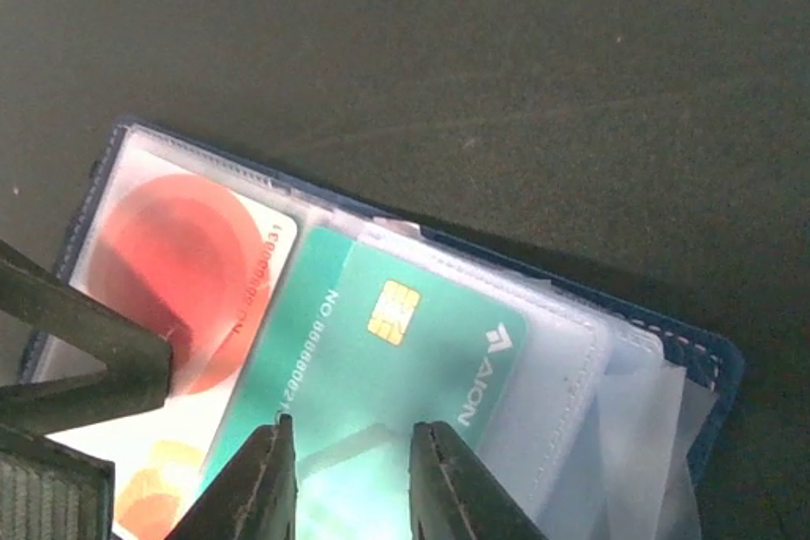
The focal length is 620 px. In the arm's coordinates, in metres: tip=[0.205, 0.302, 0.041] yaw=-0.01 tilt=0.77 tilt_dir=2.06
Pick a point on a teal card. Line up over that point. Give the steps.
Teal card: at (375, 346)
Spot straight below the gripper: (406, 440)
Offset right in the picture ≈ -0.005 m
Offset up in the picture ≈ 0.018 m
Picture right, in the arm's axes = (cos(yaw), sin(yaw)) = (cos(-0.01), sin(-0.01)) = (1.000, -0.010)
Picture up, in the arm's axes = (-sin(yaw), cos(yaw)) = (0.010, 1.000)
Move = offset right × picture right + offset up × picture up = -0.005 × (1.000, -0.010) + 0.018 × (0.010, 1.000) = (-0.005, 0.018) m
New position = tip + move = (0.205, 0.302) + (-0.005, 0.018) = (0.200, 0.320) m
Length of the move = √((-0.005)² + 0.018²) = 0.019 m
Lined up already (within 0.02 m)? 0.019 < 0.02, so yes
